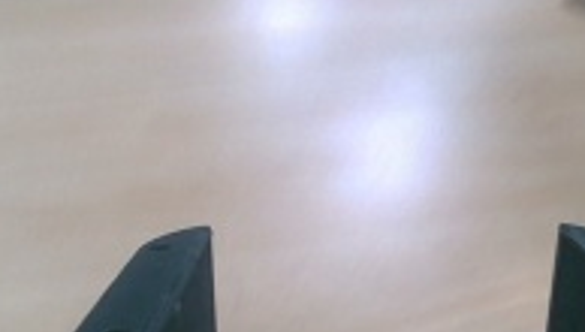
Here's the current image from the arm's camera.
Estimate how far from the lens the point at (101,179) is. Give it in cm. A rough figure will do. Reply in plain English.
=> The camera is 30 centimeters from the point at (101,179).
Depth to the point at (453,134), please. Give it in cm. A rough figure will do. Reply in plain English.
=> I'd estimate 36 centimeters.
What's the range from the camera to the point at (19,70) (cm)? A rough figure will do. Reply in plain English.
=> The point at (19,70) sits about 37 centimeters away.
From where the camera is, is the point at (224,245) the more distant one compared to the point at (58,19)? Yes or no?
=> no
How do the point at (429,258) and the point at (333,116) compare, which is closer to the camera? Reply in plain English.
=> the point at (429,258)
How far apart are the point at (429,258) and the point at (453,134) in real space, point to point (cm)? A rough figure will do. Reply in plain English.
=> About 10 centimeters, straight-line.
